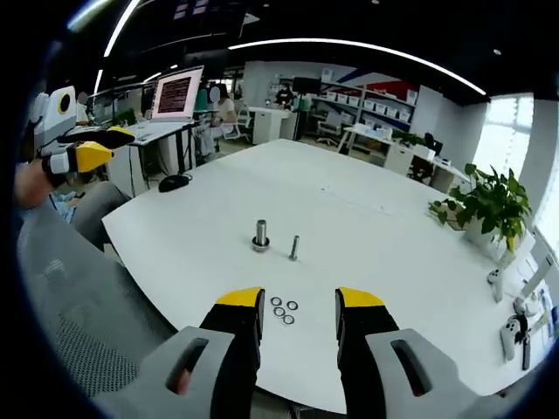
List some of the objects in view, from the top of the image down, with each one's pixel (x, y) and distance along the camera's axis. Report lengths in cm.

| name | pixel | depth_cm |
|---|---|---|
| white storage box | [327, 74] | 467.6 |
| white storage box | [411, 97] | 390.9 |
| white storage box | [403, 115] | 425.3 |
| black computer mouse | [171, 182] | 50.6 |
| large silver bolt | [260, 242] | 35.9 |

